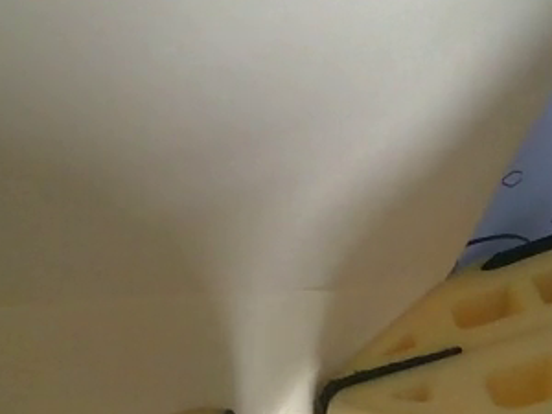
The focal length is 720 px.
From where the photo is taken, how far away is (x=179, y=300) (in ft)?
0.274

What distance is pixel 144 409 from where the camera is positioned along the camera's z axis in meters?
0.084

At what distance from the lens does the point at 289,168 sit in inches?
3.54

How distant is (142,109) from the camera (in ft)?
0.239

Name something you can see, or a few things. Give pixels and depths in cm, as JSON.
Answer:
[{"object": "sheet", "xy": [227, 15], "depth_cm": 7.6}]

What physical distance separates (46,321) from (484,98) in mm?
79

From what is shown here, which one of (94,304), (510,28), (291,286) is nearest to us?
(94,304)

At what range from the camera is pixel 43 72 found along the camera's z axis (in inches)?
2.55

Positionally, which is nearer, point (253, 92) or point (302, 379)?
point (253, 92)

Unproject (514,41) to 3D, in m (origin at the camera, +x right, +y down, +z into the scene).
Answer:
(0.040, -0.028, 0.119)

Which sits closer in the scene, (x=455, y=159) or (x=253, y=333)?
(x=253, y=333)

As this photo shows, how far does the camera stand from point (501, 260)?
0.123m

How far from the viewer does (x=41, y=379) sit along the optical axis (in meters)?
0.074

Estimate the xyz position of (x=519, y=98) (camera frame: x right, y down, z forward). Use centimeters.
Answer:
(4.3, -1.9, 12.6)

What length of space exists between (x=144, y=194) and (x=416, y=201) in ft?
0.166

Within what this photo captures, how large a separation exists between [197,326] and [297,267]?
0.017 meters

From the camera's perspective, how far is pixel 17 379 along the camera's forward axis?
72 millimetres

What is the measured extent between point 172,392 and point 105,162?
0.031m
